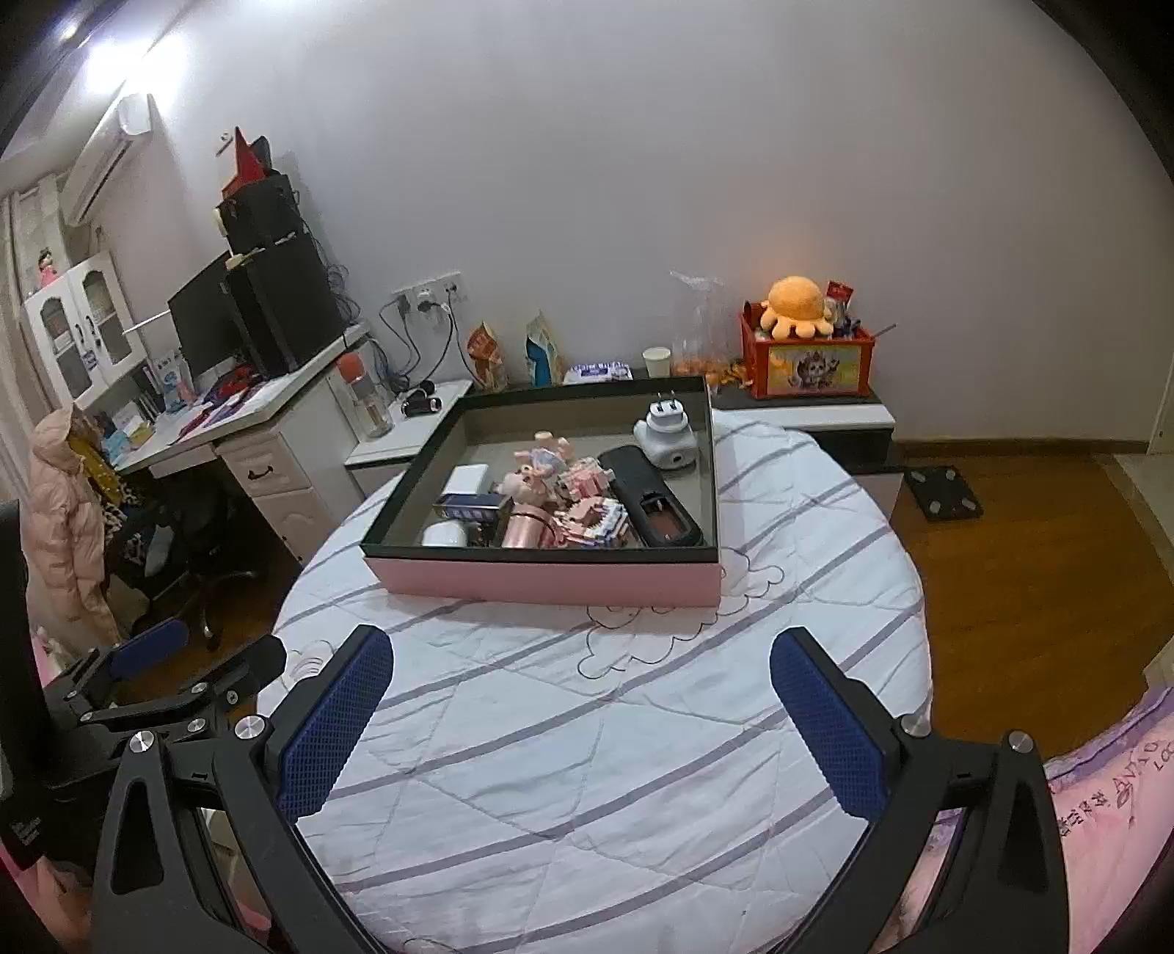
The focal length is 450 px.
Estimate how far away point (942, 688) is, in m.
0.755
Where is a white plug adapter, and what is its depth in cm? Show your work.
Position in the image: (668, 436)
Opposite edges: (651, 403), (677, 469)
Apparent size = √((677 - 651)² + (469 - 403)²) = 71 px
Physical size ≈ 6.5 cm
Distance = focal length · physical size / apparent size = 450 · 6.5 / 71 = 41.2 cm
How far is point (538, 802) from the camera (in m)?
0.222
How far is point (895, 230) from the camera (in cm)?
85.6
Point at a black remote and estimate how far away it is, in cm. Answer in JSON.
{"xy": [650, 495], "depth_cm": 37.7}
